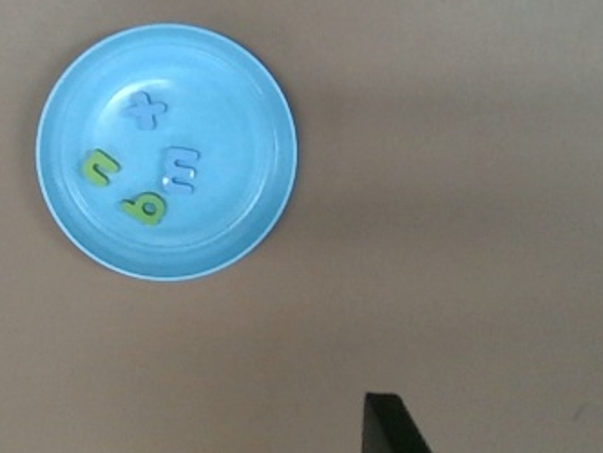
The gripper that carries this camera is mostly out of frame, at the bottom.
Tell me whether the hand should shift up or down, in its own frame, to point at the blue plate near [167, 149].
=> up
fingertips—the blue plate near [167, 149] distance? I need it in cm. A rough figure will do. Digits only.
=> 40
